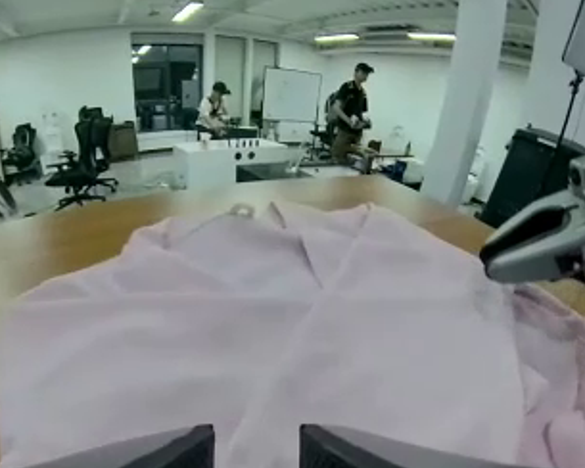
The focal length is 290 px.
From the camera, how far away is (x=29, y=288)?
213 millimetres

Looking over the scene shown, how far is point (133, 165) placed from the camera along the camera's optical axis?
4.79m

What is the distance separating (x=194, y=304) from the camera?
210 millimetres

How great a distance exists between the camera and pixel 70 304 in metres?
0.18

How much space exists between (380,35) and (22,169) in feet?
22.98

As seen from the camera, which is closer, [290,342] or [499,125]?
[290,342]

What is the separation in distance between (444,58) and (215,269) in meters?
6.25

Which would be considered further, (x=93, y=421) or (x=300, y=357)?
(x=300, y=357)

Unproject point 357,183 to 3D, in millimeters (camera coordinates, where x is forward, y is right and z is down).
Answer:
(656, 145, -115)

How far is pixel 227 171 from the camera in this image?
12.271ft

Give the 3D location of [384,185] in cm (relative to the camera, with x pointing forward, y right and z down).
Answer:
(67.9, 21.4, -11.6)

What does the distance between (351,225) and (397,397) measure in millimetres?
262

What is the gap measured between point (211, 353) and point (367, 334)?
117 millimetres

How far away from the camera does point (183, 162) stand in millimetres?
3543

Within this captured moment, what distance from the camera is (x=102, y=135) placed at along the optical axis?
314.6 cm

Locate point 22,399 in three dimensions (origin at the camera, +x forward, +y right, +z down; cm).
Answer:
(9.7, -14.3, 8.4)

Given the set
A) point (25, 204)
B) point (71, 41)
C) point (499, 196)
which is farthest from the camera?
point (71, 41)

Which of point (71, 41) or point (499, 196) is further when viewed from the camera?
point (71, 41)

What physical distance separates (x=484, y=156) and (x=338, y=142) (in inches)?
113.00

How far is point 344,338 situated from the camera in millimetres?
203

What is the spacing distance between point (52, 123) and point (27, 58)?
52.95 inches

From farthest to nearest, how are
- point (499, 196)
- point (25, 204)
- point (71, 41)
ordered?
point (71, 41)
point (25, 204)
point (499, 196)

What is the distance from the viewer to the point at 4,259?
25.2 centimetres
